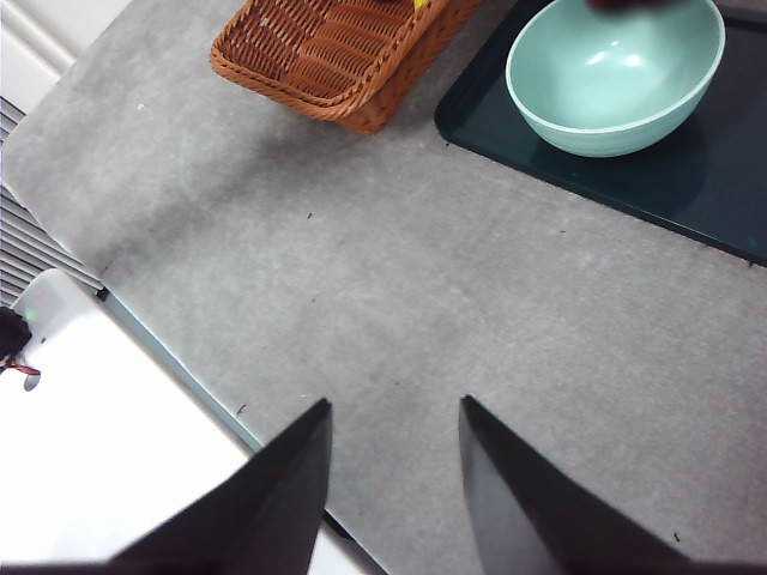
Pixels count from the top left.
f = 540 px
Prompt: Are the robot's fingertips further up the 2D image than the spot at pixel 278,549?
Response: Yes.

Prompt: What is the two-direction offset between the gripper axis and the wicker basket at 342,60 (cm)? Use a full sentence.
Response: To center the wicker basket at 342,60 on the tool axis, the gripper moves 4.6cm left and 8.5cm up.

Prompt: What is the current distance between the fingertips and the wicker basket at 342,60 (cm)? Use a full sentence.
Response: Distance from the claw tips to the wicker basket at 342,60 is estimated at 43.3cm.

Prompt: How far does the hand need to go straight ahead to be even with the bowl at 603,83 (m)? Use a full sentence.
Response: For the fingertips to be even with the bowl at 603,83, the arm must advance 0.296m.

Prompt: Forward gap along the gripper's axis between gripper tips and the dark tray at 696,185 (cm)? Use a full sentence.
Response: The axial distance from the jaws to the dark tray at 696,185 is 21.9cm.

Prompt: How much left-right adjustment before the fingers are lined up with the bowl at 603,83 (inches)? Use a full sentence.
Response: Compared with the fingertips, the bowl at 603,83 sits off to the side by 5.7in right.

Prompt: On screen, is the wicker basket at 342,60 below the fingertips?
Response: No.

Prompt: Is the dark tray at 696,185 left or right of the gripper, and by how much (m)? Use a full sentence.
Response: To line the gripper up with the dark tray at 696,185, it needs to move 0.180m right.

